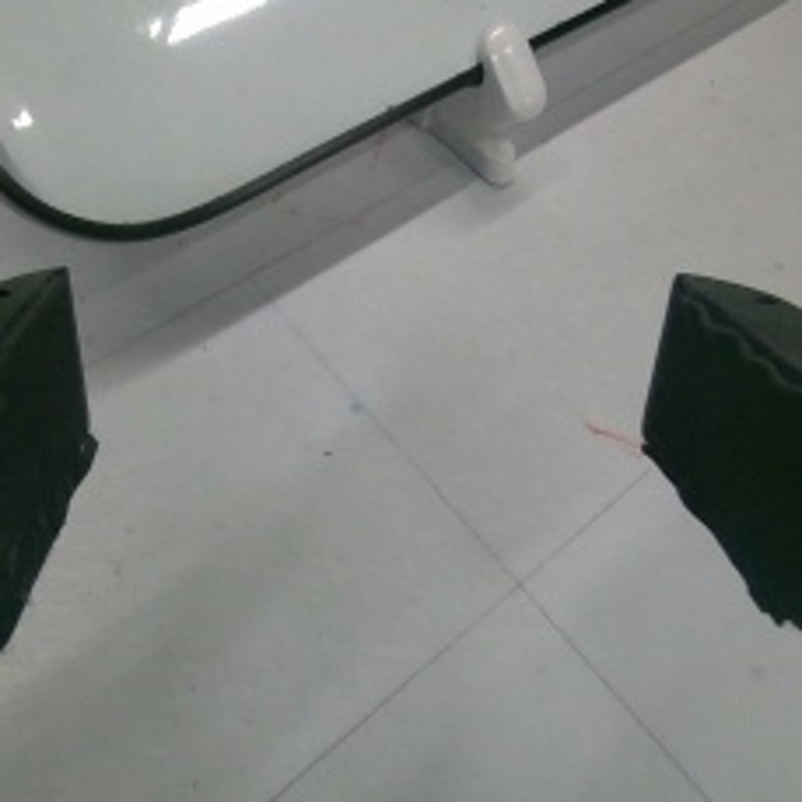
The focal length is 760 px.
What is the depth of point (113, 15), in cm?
14.1
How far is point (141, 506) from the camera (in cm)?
15.1
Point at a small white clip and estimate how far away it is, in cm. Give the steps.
Position in the image: (474, 117)
Edge pixels: (460, 155), (534, 61)
Size in the image = √((534 − 460)² + (155 − 61)²) = 120 px
Real size ≈ 3.0 cm
Distance = focal length × real size ÷ size in the image = 760 × 3.0 ÷ 120 = 19.0 cm
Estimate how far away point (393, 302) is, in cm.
18.1
